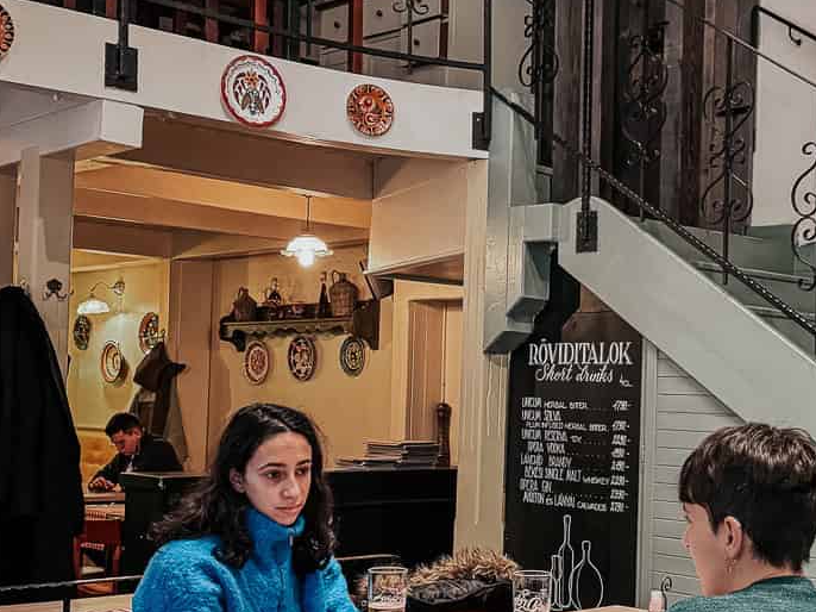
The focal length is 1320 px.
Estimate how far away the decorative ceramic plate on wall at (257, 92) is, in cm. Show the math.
Edge pixels: (253, 54), (253, 129)
True size ~ 28.3 cm
Size in pixels = 129 - 54 = 75 px
Distance = focal length * true size / size in pixels = 1320 * 28.3 / 75 = 498.1 cm
